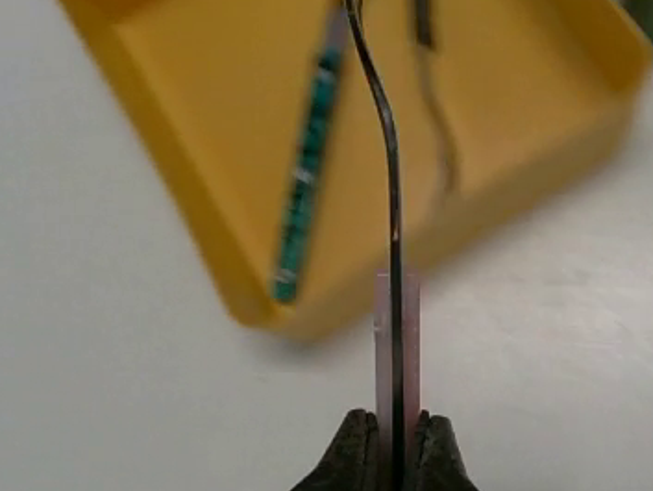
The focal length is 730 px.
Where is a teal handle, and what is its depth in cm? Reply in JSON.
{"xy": [302, 199], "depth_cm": 32.3}
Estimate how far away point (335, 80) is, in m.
0.328
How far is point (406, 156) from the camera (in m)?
0.325
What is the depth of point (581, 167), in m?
0.302
